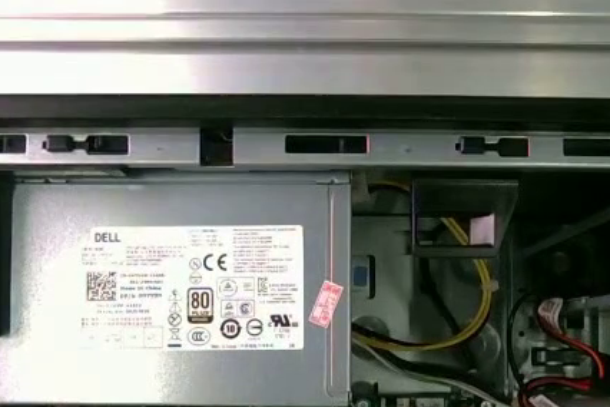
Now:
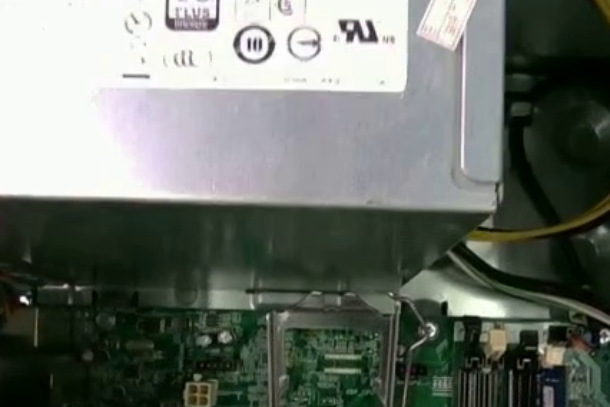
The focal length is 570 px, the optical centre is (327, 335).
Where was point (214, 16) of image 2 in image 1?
[210, 315]
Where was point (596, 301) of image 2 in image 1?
[477, 383]
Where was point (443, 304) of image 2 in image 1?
[374, 384]
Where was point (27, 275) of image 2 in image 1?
hidden
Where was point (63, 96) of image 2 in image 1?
[140, 355]
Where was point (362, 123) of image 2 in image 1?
[283, 365]
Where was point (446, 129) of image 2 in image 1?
[323, 367]
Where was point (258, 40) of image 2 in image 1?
[232, 326]
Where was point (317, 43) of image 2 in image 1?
[260, 327]
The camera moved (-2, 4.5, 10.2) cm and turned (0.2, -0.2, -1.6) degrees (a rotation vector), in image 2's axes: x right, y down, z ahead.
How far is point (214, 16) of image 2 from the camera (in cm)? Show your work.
In image 1: (210, 315)
Lens distortion: small
Corrected for the turn = (210, 315) rotated by (-0.2, 0.2, 1.6) degrees = (213, 314)
Parallax in y = 314 - 16 = 298 px
Pixels from centre = 314 - 335 = -21 px
Depth = (focal length * move down - pixels from centre * move ahead) / parallax = (570 * 4.5 - (-21) * 10.2) / 298 = (2565 - (-214.2)) / 298 = 2779.2 / 298 = 9.3 cm
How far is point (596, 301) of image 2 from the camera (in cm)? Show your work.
In image 1: (477, 383)
Lens distortion: small
Corrected for the turn = (477, 383) rotated by (-0.2, 0.2, 1.6) degrees = (478, 389)
Parallax in x = 478 - 596 = -118 px
Pixels from centre = 478 - 327 = 151 px
Depth = (focal length * move right - pixels from centre * move ahead) / parallax = (570 * (-2) - 151 * 10.2) / (-118) = (-1140 - 1540.2) / (-118) = -2680.2 / (-118) = 22.7 cm
